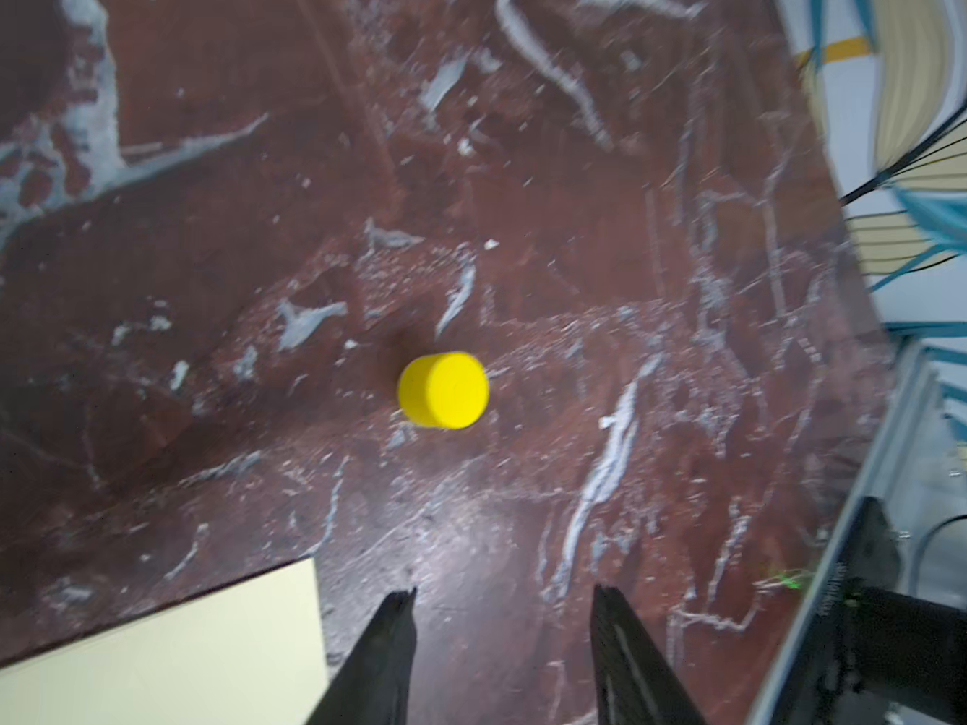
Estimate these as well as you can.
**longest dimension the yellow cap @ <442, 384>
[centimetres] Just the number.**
3.3

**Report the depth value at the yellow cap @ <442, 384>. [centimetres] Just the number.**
16.7

